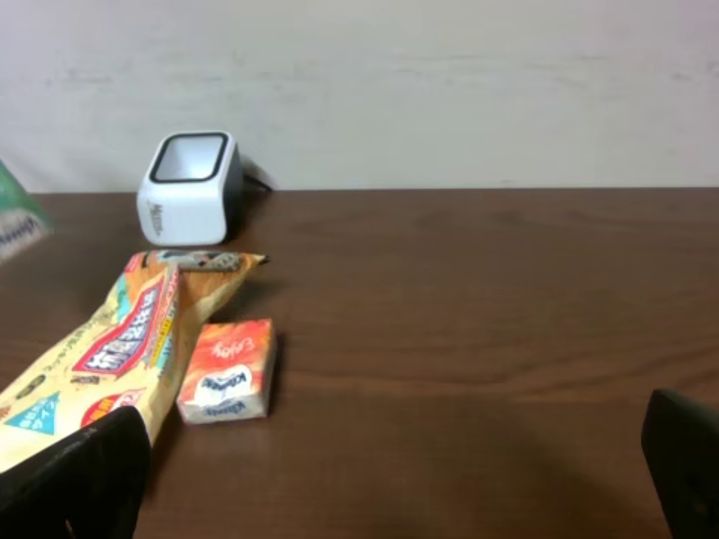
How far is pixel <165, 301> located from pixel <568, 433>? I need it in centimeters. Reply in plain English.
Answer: Measured in 3D, the distance from pixel <165, 301> to pixel <568, 433> is 26.7 cm.
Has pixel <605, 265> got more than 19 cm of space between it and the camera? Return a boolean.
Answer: True
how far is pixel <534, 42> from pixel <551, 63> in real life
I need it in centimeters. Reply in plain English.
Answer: The distance from pixel <551, 63> to pixel <534, 42> is 3.1 cm.
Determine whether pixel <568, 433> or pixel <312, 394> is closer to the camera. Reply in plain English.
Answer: Between pixel <312, 394> and pixel <568, 433>, the nearer to the camera turns out to be pixel <568, 433>.
